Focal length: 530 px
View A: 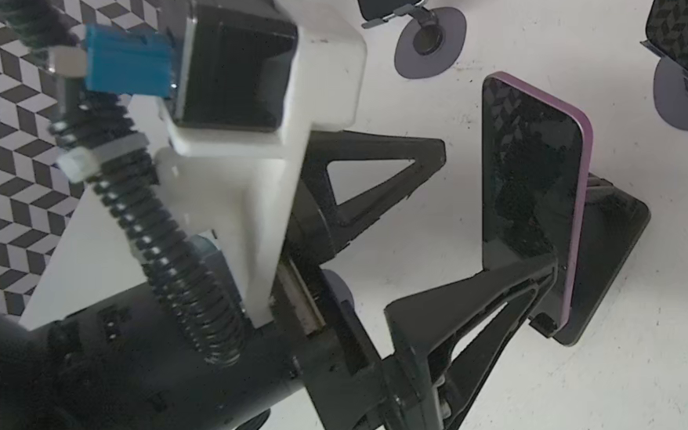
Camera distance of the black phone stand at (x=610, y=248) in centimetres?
Its depth is about 34.3 centimeters.

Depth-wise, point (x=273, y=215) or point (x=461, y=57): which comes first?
Point (x=273, y=215) is closest.

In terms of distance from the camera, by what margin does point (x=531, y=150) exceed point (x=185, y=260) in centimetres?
Roughly 10.3 centimeters farther from the camera.

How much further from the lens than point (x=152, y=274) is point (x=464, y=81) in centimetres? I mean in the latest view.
I'd say 32.5 centimeters.

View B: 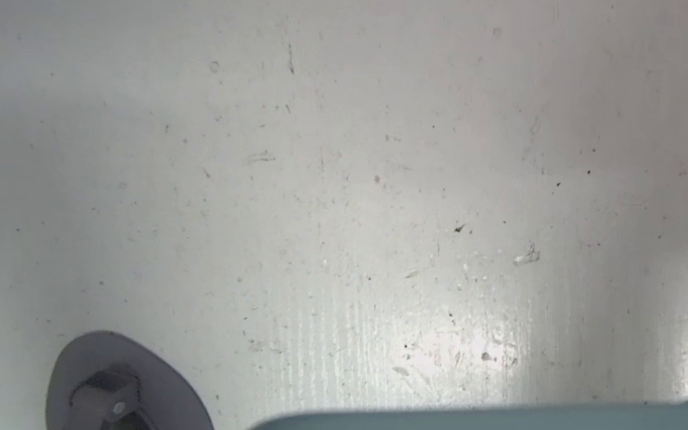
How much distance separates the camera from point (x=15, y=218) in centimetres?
It's roughly 27.1 centimeters from the lens.

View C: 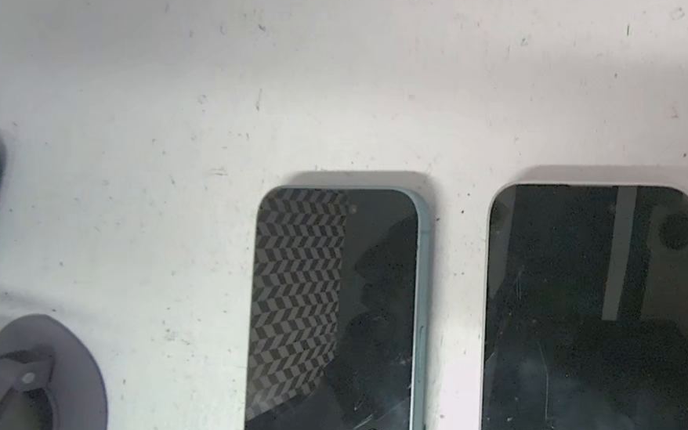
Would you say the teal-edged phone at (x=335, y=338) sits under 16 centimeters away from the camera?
no

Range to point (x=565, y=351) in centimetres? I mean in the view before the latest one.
Roughly 15.5 centimeters from the viewpoint.

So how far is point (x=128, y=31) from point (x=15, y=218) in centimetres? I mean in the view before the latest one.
About 9.7 centimeters apart.

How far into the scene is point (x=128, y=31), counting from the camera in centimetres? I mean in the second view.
Around 21.9 centimeters.

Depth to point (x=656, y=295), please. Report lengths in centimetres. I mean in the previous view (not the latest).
The depth is 13.6 centimeters.

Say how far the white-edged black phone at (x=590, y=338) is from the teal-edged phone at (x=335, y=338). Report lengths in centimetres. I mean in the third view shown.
Best guess: 9.3 centimeters.

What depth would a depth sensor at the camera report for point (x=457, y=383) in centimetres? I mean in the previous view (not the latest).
17.8 centimeters.

